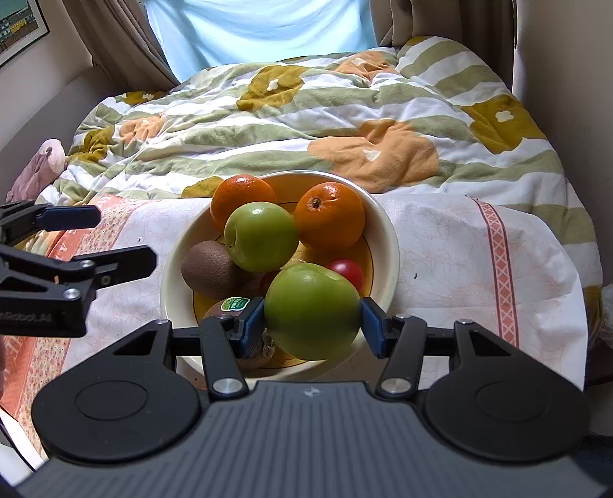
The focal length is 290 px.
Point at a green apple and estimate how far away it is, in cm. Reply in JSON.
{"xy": [260, 234], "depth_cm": 19.3}
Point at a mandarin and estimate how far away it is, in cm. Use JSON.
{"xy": [328, 215], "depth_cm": 21.3}
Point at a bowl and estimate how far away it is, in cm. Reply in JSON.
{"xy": [377, 253], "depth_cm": 21.9}
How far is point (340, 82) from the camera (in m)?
0.72
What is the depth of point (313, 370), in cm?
14.7
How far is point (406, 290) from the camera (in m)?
0.21
